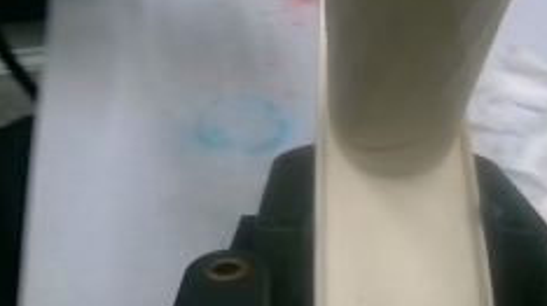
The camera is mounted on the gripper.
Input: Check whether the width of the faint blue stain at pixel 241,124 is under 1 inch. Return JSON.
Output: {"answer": false}
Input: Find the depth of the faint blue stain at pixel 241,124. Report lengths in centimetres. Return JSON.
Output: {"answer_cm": 27.7}
